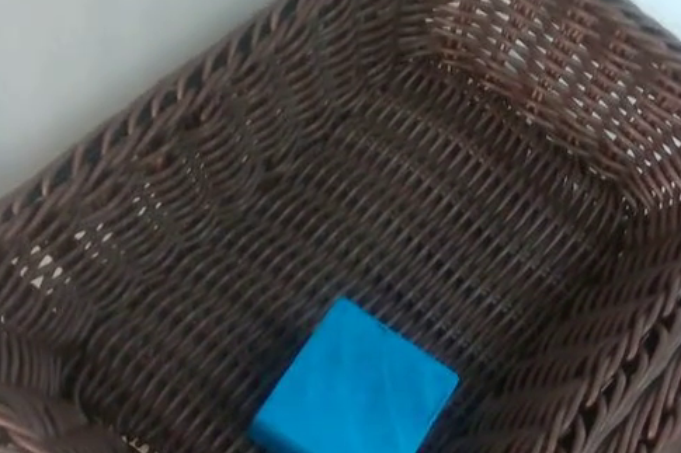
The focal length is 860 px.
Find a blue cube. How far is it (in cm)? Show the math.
Position in the image: (360, 399)
Edges: (291, 365), (416, 449)
Apparent size = sqrt((416 - 291)^2 + (449 - 365)^2) = 151 px
Physical size ≈ 4.8 cm
Depth = focal length * physical size / apparent size = 860 * 4.8 / 151 = 27.3 cm
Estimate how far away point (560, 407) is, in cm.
28.8
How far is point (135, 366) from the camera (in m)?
0.32
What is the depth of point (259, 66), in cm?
32.0
